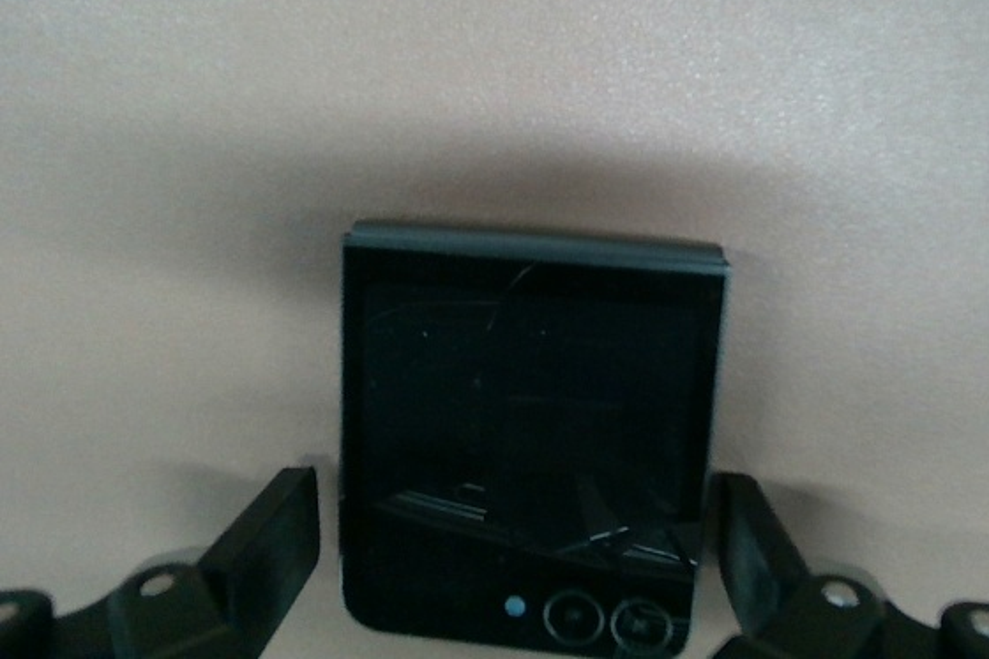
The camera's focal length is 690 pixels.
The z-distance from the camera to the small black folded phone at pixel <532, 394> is 129 mm.
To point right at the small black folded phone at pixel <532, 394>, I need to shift 4 mm to the right and 34 mm up.
